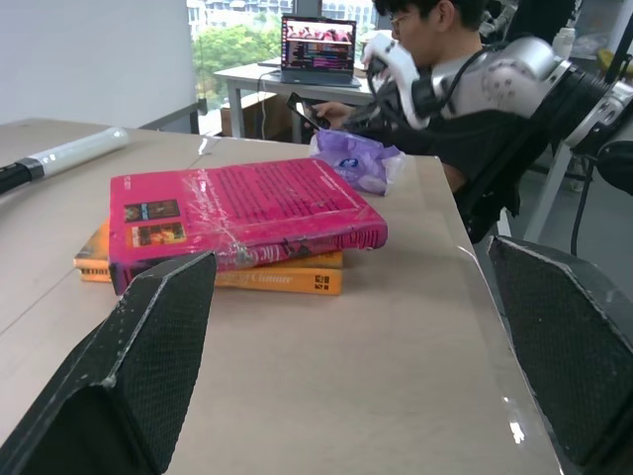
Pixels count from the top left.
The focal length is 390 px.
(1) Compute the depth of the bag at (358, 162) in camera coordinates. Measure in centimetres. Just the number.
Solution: 53.3
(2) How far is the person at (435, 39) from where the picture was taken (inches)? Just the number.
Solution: 31.8
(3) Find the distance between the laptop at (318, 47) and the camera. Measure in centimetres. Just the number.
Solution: 126.1
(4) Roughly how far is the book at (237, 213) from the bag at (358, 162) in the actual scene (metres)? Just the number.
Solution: 0.235
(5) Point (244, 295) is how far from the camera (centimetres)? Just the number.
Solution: 33.0
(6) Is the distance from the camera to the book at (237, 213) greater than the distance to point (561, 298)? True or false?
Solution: True
